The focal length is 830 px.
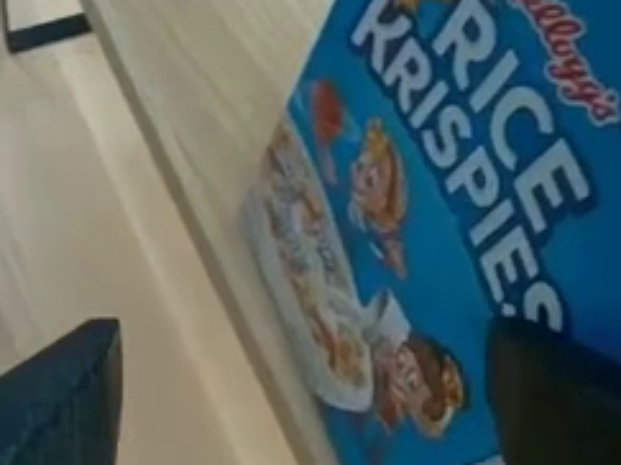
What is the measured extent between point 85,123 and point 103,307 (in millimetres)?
87

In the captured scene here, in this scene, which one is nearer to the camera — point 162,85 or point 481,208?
point 481,208

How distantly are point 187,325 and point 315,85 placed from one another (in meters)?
0.21

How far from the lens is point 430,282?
123mm

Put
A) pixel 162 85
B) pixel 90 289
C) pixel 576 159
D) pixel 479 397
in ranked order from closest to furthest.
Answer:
pixel 576 159 → pixel 479 397 → pixel 162 85 → pixel 90 289

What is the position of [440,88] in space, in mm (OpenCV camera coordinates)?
(17, -19, 109)

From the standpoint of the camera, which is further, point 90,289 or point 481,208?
point 90,289

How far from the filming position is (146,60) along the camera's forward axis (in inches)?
8.19

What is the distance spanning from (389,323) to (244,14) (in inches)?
4.55

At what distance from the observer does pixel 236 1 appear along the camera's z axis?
22.2 cm

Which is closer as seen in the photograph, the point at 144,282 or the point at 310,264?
the point at 310,264

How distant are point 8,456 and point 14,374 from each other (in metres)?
0.02

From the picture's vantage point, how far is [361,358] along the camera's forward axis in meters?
0.15

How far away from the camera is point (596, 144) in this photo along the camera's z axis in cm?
8.9

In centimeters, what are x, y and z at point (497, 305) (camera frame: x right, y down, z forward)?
(2.4, 0.9, 11.1)

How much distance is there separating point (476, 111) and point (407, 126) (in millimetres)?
15

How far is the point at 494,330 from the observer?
4.16 inches

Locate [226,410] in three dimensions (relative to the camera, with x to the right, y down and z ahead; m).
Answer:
(-0.034, 0.069, 0.326)

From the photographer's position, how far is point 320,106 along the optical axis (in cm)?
13.9

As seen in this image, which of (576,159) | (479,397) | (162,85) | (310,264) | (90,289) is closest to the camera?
(576,159)

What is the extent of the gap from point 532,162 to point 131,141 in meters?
0.29

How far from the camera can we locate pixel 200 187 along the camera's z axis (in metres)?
0.20

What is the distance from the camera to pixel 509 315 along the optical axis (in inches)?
4.24
